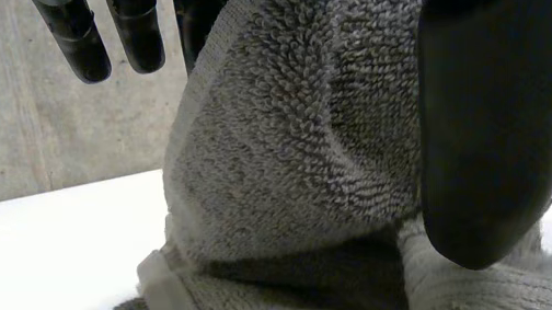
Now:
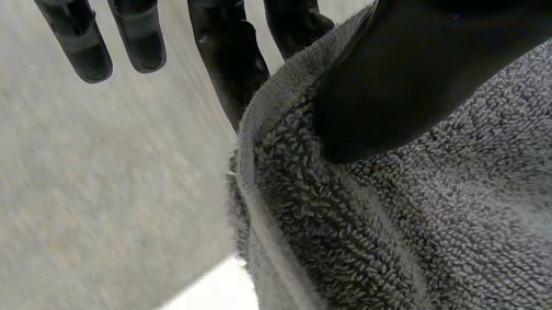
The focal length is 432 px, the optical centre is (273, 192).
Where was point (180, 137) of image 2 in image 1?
out of view
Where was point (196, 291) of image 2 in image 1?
out of view
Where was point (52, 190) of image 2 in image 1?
out of view
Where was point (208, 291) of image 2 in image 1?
out of view
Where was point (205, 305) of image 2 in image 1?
out of view
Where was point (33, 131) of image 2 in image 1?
out of view
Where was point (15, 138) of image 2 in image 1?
out of view
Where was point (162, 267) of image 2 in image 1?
out of view
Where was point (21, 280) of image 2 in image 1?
out of view
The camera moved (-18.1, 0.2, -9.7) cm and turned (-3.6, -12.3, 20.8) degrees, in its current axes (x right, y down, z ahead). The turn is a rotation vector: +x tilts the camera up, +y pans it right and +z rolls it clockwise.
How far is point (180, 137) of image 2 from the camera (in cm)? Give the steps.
Match in image 1: out of view, so can't triangulate
Estimated depth: about 67.7 cm
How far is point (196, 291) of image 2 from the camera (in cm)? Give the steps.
Match in image 1: out of view, so can't triangulate
Estimated depth: about 66.3 cm
